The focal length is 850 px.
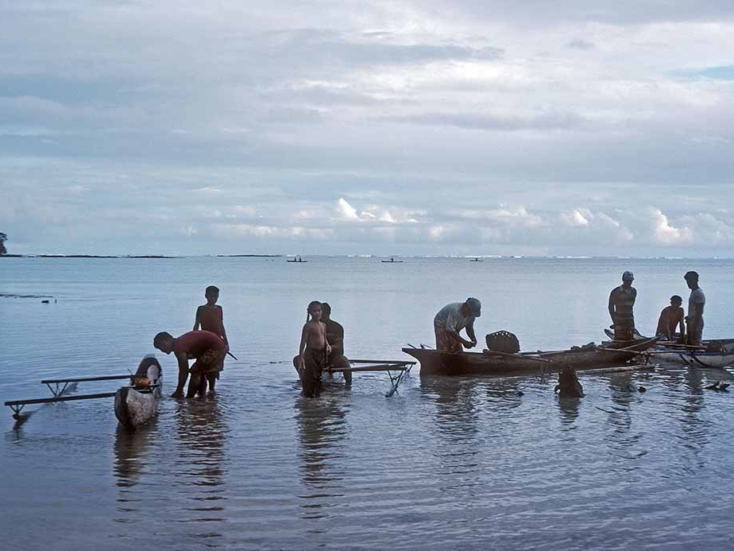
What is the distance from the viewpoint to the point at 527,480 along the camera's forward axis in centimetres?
1041

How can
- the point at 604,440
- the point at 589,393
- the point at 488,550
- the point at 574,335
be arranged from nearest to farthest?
the point at 488,550 < the point at 604,440 < the point at 589,393 < the point at 574,335

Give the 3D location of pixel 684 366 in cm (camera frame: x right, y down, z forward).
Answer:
(830, 237, 2217)

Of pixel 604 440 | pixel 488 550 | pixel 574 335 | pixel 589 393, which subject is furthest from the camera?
pixel 574 335

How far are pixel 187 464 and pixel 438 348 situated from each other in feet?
30.5

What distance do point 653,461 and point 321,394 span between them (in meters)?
7.41

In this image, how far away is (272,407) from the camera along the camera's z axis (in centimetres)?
1588

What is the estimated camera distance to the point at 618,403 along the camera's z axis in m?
16.2

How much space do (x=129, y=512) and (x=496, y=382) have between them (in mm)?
11222

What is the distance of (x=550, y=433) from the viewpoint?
43.4 feet

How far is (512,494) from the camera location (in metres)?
9.84

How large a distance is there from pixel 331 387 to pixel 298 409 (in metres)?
2.43

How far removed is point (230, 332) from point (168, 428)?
22864 mm

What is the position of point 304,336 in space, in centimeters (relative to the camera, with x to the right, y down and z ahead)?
(-116, 114, 1585)

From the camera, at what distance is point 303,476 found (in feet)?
34.8

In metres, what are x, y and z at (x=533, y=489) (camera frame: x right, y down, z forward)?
(1.96, 2.52, 10.03)

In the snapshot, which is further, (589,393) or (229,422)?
(589,393)

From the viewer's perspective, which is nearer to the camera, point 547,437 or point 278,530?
point 278,530

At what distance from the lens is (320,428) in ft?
44.9

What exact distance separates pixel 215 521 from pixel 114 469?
269 centimetres

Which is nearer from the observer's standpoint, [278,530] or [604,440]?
[278,530]

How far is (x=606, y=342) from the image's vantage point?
74.4 ft

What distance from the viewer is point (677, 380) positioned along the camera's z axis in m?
19.5
